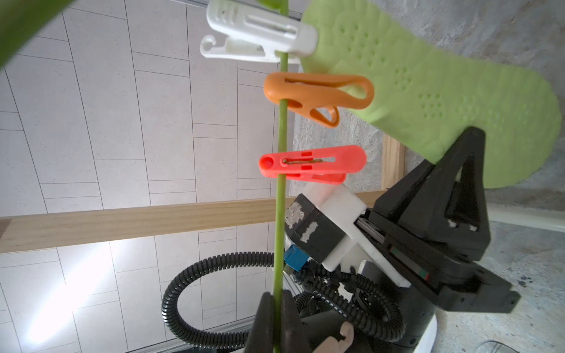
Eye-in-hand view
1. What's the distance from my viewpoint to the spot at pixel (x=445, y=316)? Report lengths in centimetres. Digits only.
26.2
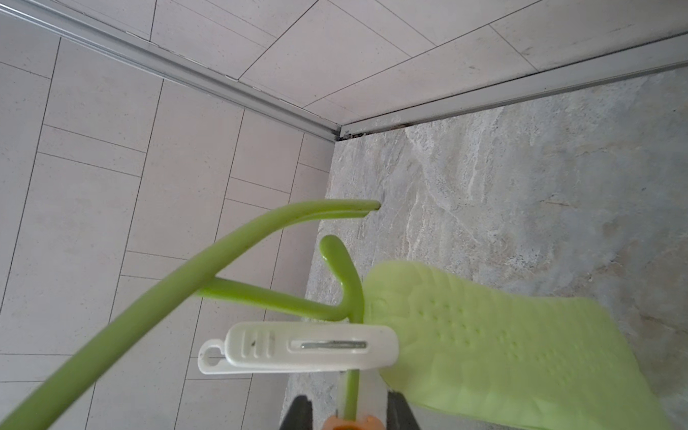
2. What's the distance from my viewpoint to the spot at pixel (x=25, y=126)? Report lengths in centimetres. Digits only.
47.5
